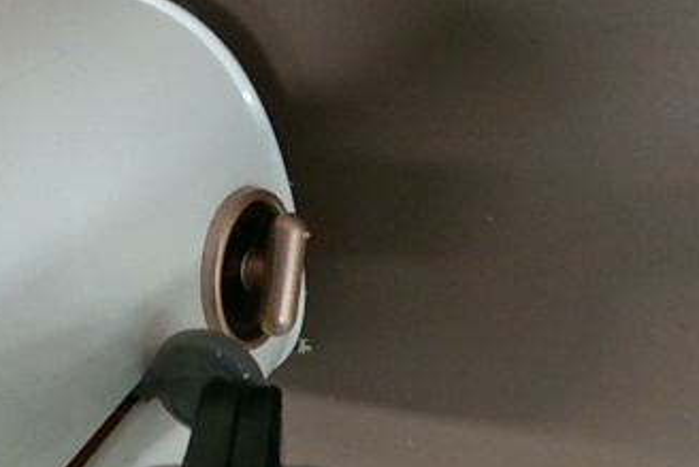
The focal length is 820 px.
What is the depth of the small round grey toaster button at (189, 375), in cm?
16.1
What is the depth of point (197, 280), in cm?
18.5
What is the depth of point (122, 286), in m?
0.162
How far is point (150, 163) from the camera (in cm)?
17.9
